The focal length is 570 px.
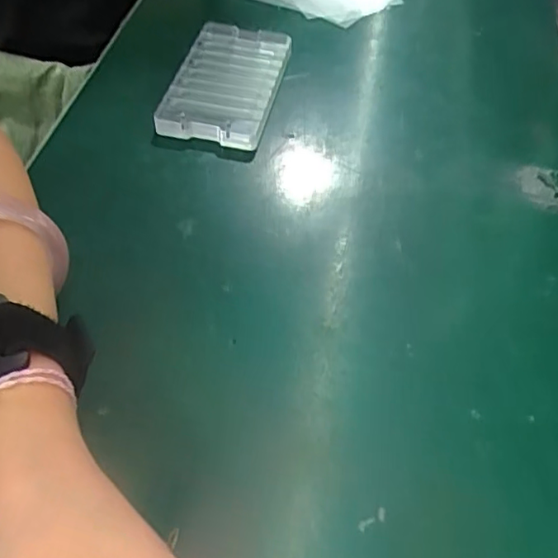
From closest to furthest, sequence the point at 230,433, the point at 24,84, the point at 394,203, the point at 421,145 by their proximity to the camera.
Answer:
the point at 230,433 < the point at 394,203 < the point at 421,145 < the point at 24,84

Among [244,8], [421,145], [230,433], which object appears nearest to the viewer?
[230,433]

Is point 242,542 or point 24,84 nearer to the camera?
point 242,542

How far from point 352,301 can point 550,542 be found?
0.458ft

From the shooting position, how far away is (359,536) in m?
0.231

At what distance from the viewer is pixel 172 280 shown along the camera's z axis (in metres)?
0.316

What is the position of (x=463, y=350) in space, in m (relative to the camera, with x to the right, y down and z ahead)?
(0.093, 0.036, 0.288)

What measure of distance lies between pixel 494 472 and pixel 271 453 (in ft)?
0.323

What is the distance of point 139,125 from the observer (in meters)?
0.415

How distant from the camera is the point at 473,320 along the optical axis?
0.979ft

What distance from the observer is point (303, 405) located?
10.47 inches

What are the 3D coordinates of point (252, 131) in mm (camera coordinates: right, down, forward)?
(-18, -103, 396)

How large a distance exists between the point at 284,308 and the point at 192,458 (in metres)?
0.092

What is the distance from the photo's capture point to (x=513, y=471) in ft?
0.818

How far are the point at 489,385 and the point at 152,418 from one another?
0.162 m

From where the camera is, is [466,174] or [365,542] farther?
[466,174]

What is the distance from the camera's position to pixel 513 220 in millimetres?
345

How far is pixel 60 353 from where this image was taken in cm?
21.7

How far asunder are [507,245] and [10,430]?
275mm

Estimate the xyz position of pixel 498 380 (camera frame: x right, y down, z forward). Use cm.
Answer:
(10.7, 5.0, 27.7)

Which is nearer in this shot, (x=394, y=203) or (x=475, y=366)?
(x=475, y=366)

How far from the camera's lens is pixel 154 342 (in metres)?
0.291

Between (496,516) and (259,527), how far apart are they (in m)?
0.099
